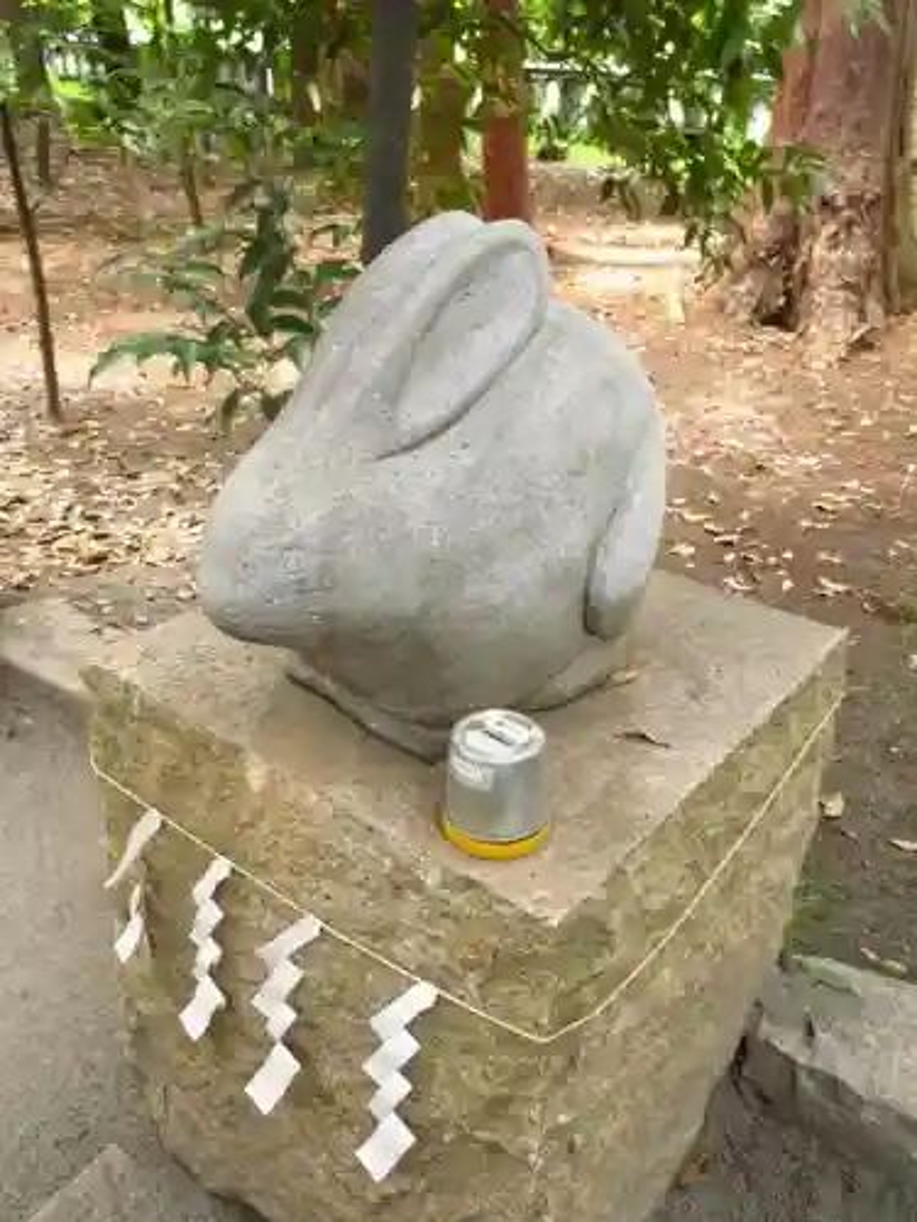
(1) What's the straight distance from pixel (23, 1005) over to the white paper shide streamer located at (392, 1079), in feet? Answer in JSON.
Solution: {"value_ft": 2.1}
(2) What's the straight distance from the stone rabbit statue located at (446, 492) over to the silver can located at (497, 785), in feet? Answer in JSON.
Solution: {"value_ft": 0.6}
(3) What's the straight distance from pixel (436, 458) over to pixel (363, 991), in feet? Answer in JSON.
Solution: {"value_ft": 1.2}
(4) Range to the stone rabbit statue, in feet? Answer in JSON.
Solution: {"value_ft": 4.0}
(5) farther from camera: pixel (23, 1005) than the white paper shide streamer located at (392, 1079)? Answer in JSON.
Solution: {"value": true}
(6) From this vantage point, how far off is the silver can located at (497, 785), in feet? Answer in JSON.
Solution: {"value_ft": 4.1}
